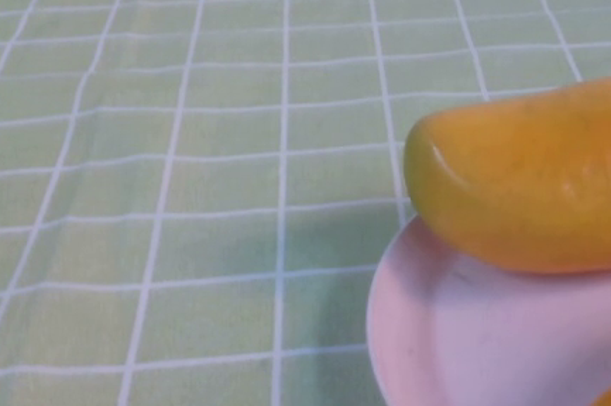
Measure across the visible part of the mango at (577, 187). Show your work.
Actual span ≈ 6.2 cm
Edges: (560, 88), (592, 270)
Span in pixels = √((592 - 560)² + (270 - 88)²) = 185 px
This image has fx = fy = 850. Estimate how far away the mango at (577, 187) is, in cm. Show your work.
Distance = focal length × actual span / span in pixels = 850 × 6.2 / 185 = 28.5 cm
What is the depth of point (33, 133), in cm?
39.1
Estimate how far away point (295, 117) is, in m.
0.395
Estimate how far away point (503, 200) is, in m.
0.267
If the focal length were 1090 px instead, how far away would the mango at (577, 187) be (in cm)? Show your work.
Distance = focal length × actual span / span in pixels = 1090 × 6.2 / 185 = 36.5 cm
